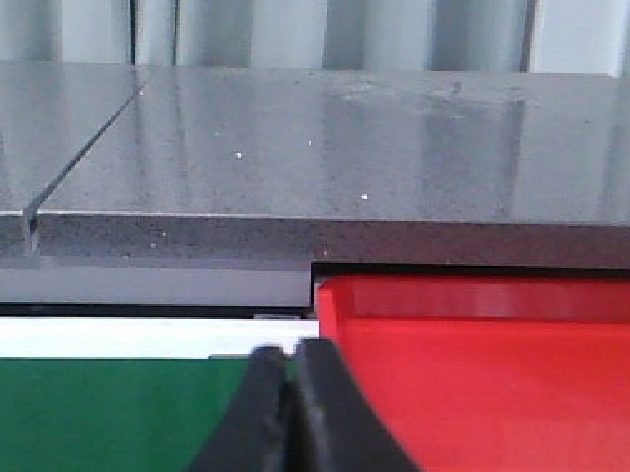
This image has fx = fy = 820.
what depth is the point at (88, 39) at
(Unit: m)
1.247 meters
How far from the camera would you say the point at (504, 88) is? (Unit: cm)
110.9 centimeters
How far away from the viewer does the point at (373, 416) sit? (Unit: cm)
9.3 centimeters
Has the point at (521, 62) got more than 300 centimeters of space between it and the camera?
no
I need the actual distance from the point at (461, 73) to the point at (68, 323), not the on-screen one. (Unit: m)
0.743 meters
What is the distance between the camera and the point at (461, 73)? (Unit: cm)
120.3 centimeters
